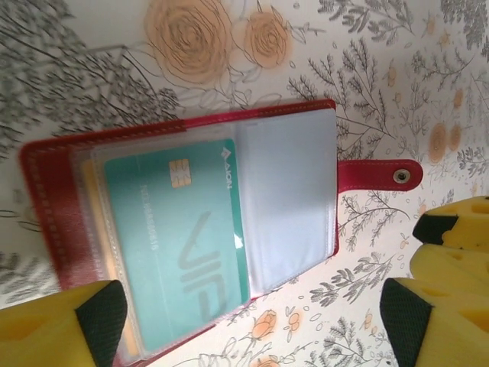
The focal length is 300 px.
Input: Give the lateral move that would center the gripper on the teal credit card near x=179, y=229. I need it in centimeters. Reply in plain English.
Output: Best guess: 3.0 centimeters to the left.
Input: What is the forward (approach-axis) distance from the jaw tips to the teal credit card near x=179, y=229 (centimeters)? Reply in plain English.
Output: Something like 3.5 centimeters.
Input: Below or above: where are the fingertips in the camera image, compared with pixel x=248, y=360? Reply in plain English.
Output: In the camera image, the fingertips are above pixel x=248, y=360.
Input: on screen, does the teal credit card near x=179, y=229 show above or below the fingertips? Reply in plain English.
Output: In the image, the teal credit card near x=179, y=229 is above the fingertips.
